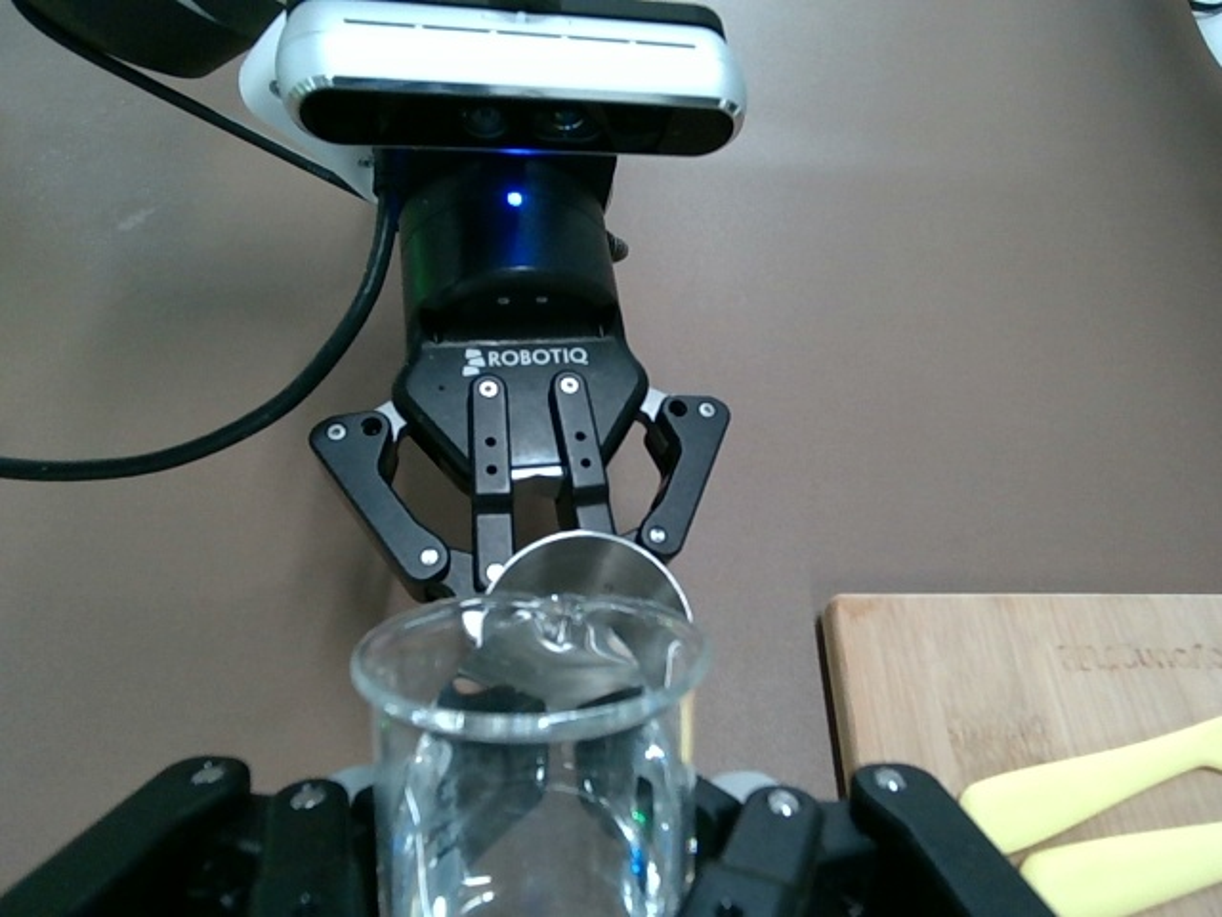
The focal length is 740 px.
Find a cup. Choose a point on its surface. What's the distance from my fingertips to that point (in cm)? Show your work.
Where the fingertips would meet: pixel (567, 730), depth ≈ 16.4 cm
Cup: pixel (537, 778), depth ≈ 10.6 cm
Ahead = object depth − fingertip depth = 10.6 − 16.4 = -5.8 cm
Right of the fingertips ≈ -0.1 cm
Down from the fingertips ≈ -1.4 cm
Total distance = √(ahead² + right² + down²) = √((-5.8)² + (-0.1)² + (-1.4)²) = 6.0 cm
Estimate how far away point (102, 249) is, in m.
0.41
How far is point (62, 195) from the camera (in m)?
0.43
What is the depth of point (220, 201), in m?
0.43
